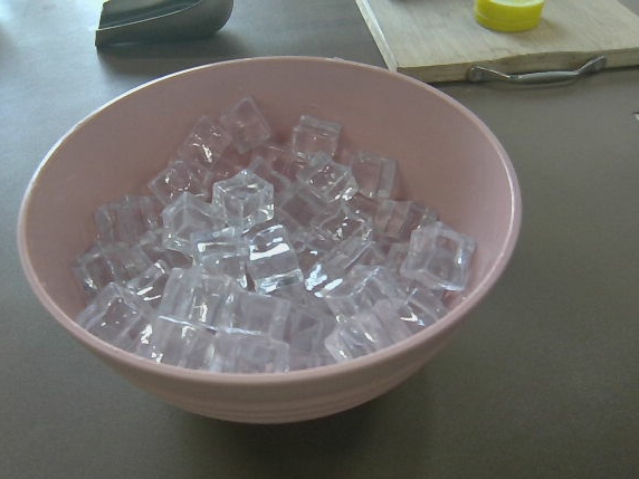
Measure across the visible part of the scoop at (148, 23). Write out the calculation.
Physical span ≈ 11.9 cm
Opposite edges: (99, 23), (225, 23)
Apparent span = 225 - 99 = 126 px
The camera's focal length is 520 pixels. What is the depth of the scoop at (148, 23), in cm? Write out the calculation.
Depth = focal length · physical span / apparent span = 520 · 11.9 / 126 = 49.1 cm
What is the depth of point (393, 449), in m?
0.237
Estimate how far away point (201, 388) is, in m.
0.161
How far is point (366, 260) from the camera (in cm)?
24.8
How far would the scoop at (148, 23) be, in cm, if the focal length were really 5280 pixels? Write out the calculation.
Depth = focal length · physical span / apparent span = 5280 · 11.9 / 126 = 498.7 cm
